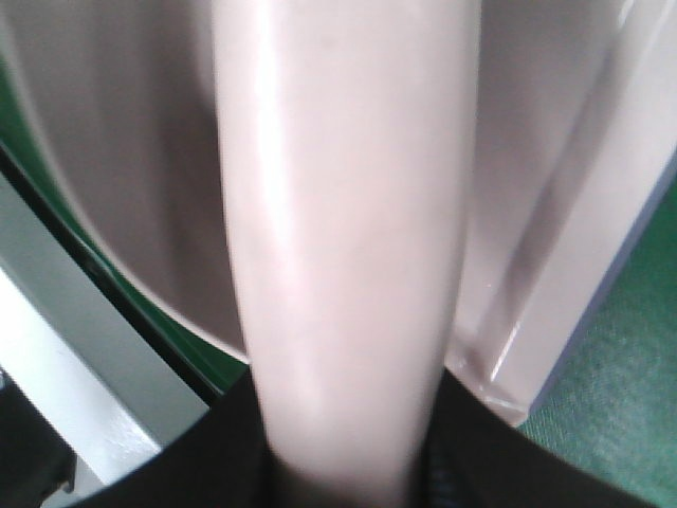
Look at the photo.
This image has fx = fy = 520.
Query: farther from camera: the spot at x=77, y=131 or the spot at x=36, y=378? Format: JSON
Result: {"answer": "spot at x=36, y=378"}
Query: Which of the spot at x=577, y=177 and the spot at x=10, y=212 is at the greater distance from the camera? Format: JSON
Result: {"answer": "spot at x=10, y=212"}
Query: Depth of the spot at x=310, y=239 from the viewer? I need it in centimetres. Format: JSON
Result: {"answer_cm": 7.3}
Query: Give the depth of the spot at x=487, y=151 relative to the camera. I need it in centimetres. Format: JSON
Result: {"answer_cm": 17.1}
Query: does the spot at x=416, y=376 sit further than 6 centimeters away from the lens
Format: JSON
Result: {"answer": true}
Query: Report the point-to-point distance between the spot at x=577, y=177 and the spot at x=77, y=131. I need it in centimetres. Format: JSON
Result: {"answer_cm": 14.3}
